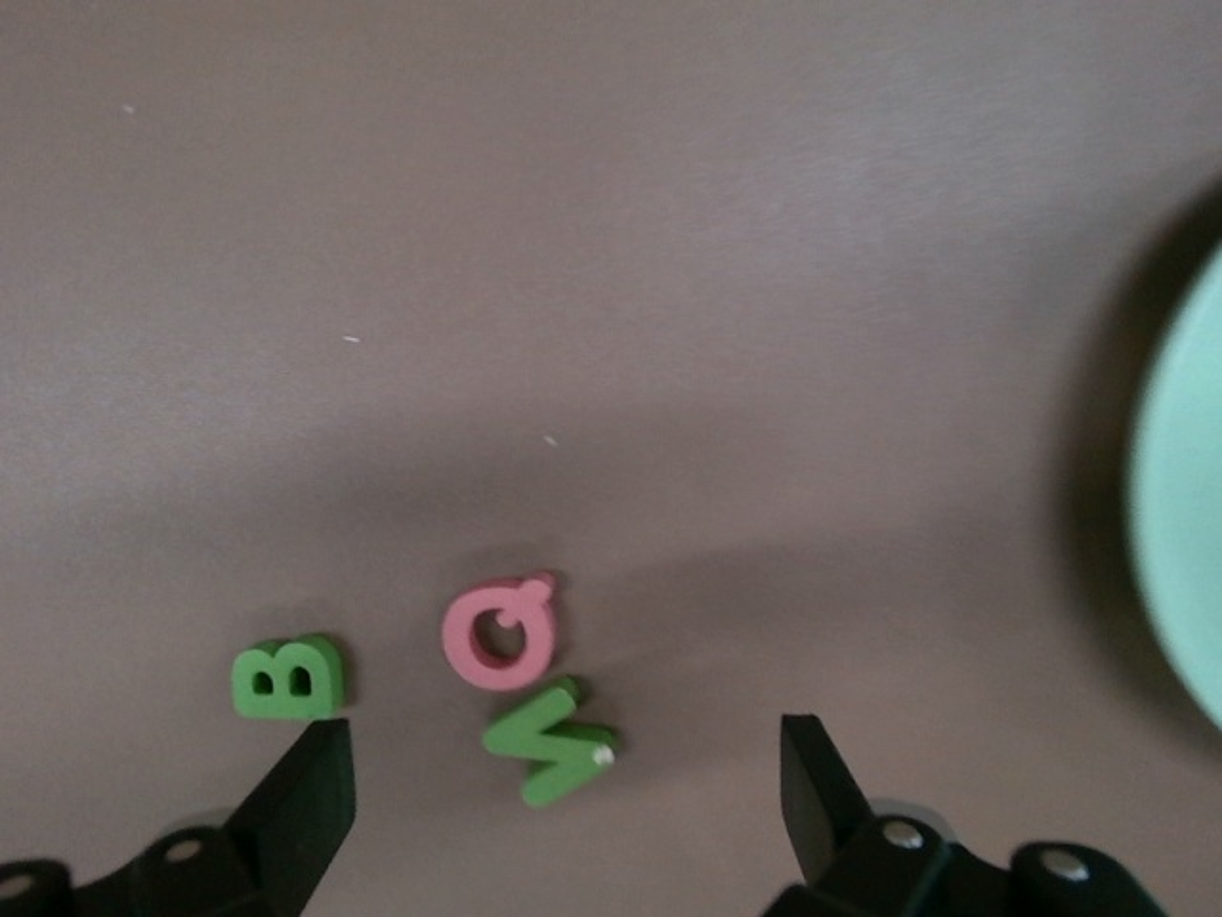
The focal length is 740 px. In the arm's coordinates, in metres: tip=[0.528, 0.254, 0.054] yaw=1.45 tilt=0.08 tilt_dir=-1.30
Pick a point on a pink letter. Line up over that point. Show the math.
Pink letter: at (520, 600)
Where the gripper would land: (591, 632)
Offset right in the image ≈ -0.020 m
Offset up in the image ≈ 0.012 m
Image right, in the arm's axes = (cos(yaw), sin(yaw)) = (cos(1.45), sin(1.45)) = (0.121, 0.993)
Image up, in the arm's axes = (-sin(yaw), cos(yaw)) = (-0.993, 0.121)
Move = offset right × image right + offset up × image up = -0.020 × (0.121, 0.993) + 0.012 × (-0.993, 0.121) = (-0.014, -0.018) m
Goal = tip + move = (0.528, 0.254) + (-0.014, -0.018) = (0.514, 0.236) m
Distance to move = √((-0.014)² + (-0.018)²) = 0.023 m
Lined up before moving (within 0.02 m)? 0.023 ≥ 0.02, so no
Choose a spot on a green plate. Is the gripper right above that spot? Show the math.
Green plate: at (1177, 438)
Where the gripper would land: (591, 632)
Offset right in the image ≈ 0.159 m
Offset up in the image ≈ 0.058 m
Image right, in the arm's axes = (cos(yaw), sin(yaw)) = (cos(1.45), sin(1.45)) = (0.121, 0.993)
Image up, in the arm's axes = (-sin(yaw), cos(yaw)) = (-0.993, 0.121)
Move = offset right × image right + offset up × image up = 0.159 × (0.121, 0.993) + 0.058 × (-0.993, 0.121) = (-0.038, 0.165) m
Goal = tip + move = (0.528, 0.254) + (-0.038, 0.165) = (0.490, 0.419) m
Distance to move = √((-0.038)² + 0.165²) = 0.169 m
Lined up (within 0.02 m)? 0.169 ≥ 0.02, so no
